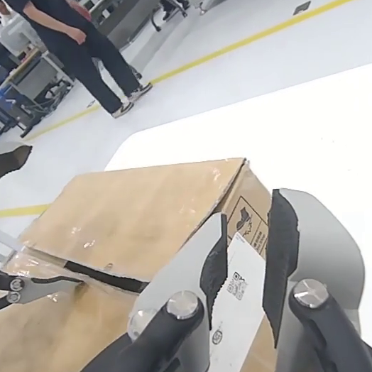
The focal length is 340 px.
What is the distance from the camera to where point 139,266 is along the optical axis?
0.853 feet

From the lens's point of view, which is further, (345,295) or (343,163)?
(343,163)

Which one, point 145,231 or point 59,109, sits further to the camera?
point 59,109

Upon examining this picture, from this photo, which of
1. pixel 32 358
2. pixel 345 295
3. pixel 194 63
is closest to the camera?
pixel 345 295

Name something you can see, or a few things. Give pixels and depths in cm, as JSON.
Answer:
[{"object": "box", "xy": [142, 226], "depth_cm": 29.4}]

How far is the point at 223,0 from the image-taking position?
3581mm

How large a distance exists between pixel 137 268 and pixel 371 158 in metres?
0.304

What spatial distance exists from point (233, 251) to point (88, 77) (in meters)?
3.135

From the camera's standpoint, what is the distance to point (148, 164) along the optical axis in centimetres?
78.5

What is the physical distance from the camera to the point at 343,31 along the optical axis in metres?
1.827

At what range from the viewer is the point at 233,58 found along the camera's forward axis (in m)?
2.537

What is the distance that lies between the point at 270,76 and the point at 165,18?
9.627ft

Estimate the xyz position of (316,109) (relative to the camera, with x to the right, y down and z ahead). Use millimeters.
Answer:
(198, -120, 514)

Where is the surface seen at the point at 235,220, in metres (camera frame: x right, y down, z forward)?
(0.034, 0.026, 0.251)

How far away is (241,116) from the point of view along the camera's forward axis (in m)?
0.655

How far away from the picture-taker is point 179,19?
4.205 meters

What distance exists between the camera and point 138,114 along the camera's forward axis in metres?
3.044

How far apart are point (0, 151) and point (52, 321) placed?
0.150 m
